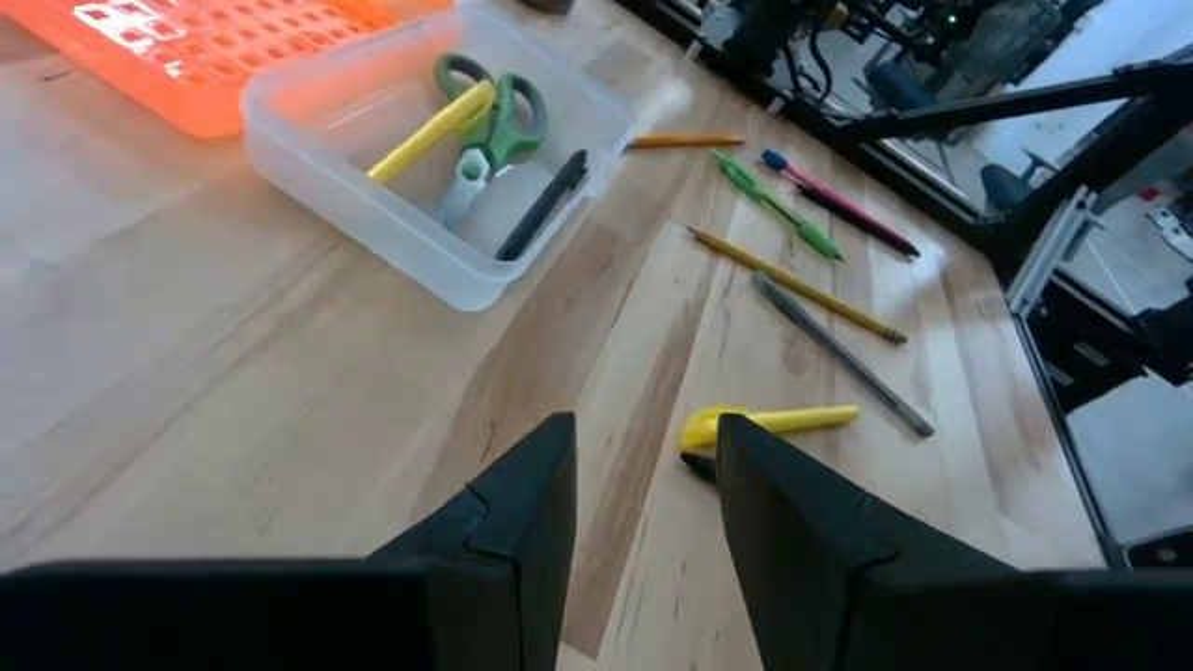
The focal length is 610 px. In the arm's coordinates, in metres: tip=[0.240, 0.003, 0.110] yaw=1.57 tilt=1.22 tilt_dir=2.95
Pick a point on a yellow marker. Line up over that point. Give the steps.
Yellow marker: at (427, 138)
Going straight down, the gripper lands at: (457, 659)
Gap right in the picture ≈ -0.067 m
Gap up in the picture ≈ 0.229 m
Picture right, in the arm's axes = (cos(yaw), sin(yaw)) = (cos(1.57), sin(1.57)) = (0.001, 1.000)
Picture up, in the arm's axes = (-sin(yaw), cos(yaw)) = (-1.000, 0.001)
Move = gap right × picture right + gap up × picture up = -0.067 × (0.001, 1.000) + 0.229 × (-1.000, 0.001) = (-0.229, -0.067) m
Goal = tip + move = (0.240, 0.003) + (-0.229, -0.067) = (0.011, -0.064) m
Length of the move = √((-0.229)² + (-0.067)²) = 0.239 m
Lined up to begin with (within 0.02 m)? 0.239 ≥ 0.02, so no
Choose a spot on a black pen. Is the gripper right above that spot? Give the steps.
Black pen: at (543, 202)
Going straight down, the gripper lands at: (457, 659)
Gap right in the picture ≈ 0.001 m
Gap up in the picture ≈ 0.230 m
Picture right, in the arm's axes = (cos(yaw), sin(yaw)) = (cos(1.57), sin(1.57)) = (0.001, 1.000)
Picture up, in the arm's axes = (-sin(yaw), cos(yaw)) = (-1.000, 0.001)
Move = gap right × picture right + gap up × picture up = 0.001 × (0.001, 1.000) + 0.230 × (-1.000, 0.001) = (-0.230, 0.001) m
Goal = tip + move = (0.240, 0.003) + (-0.230, 0.001) = (0.010, 0.004) m
Length of the move = √((-0.230)² + 0.001²) = 0.230 m
Lined up (within 0.02 m)? 0.230 ≥ 0.02, so no
